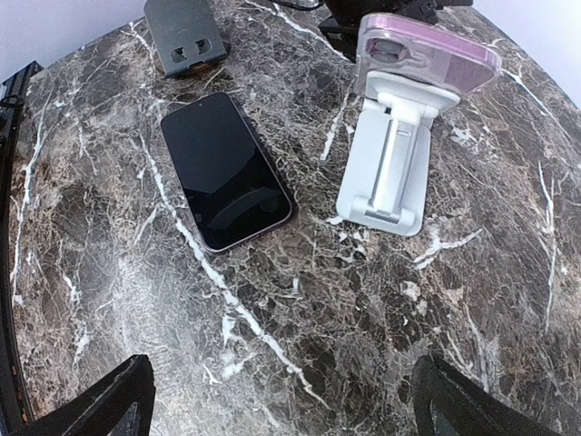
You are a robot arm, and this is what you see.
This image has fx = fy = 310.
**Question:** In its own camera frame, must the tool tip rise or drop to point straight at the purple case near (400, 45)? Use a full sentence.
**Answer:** Going by the hand-eye camera, the hand must shift toward the purple case up.

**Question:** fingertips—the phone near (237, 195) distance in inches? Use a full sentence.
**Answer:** The gap between the jaw tips and the phone near (237, 195) is about 6.2 inches.

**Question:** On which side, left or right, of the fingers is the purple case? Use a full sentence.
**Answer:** Aligning the TCP with the purple case requires a shift to the right.

